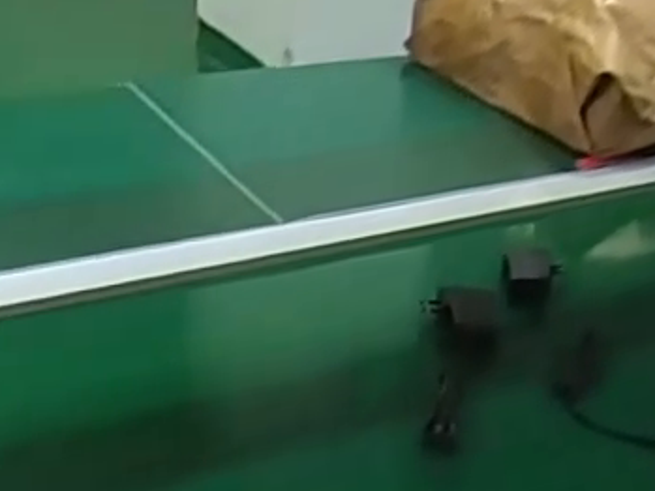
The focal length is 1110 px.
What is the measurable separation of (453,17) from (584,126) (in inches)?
10.56

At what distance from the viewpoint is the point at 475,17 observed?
1.398m

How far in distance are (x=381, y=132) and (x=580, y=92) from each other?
1.104 ft

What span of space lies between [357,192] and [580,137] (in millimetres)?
351

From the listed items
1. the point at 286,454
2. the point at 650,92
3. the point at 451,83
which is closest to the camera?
the point at 286,454

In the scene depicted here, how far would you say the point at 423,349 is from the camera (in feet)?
3.019

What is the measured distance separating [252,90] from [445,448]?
1.013m

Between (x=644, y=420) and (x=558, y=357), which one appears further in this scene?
(x=558, y=357)

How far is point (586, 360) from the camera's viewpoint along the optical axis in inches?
34.69

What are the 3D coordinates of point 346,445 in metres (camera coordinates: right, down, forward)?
(0.014, 0.149, 0.822)

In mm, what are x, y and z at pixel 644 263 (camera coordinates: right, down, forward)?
(410, 23, 1432)

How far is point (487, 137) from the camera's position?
1390 millimetres

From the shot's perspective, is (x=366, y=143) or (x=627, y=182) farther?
(x=366, y=143)

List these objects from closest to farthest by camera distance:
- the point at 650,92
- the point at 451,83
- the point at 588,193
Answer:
the point at 588,193 < the point at 650,92 < the point at 451,83

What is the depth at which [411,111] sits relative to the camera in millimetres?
1489

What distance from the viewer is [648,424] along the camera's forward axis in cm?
81.7

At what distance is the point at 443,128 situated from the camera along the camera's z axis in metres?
1.443

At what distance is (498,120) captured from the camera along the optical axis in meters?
1.386

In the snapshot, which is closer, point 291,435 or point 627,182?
point 291,435

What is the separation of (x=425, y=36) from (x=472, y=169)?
19.7 centimetres

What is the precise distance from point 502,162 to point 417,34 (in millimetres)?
227

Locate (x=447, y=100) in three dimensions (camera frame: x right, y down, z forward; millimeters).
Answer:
(155, -187, 1450)

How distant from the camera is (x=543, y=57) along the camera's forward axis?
1.306 meters
